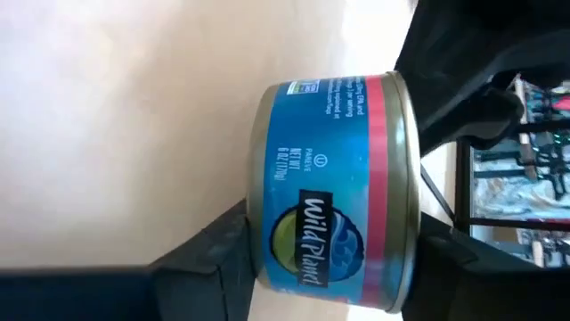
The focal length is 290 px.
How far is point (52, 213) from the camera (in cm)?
8.6
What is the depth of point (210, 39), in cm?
13.6
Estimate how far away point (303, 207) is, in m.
0.076
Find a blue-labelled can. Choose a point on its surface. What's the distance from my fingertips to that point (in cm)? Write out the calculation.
Where the fingertips would meet: at (311, 210), depth ≈ 10.9 cm
Blue-labelled can: at (334, 193), depth ≈ 7.4 cm
Forward = object depth - fingertip depth = 7.4 - 10.9 = -3.5 cm
Right of the fingertips ≈ 0.2 cm
Down from the fingertips ≈ -1.0 cm
Straight-line distance = √(forward² + right² + down²) = √((-3.5)² + 0.2² + (-1.0)²) = 3.6 cm
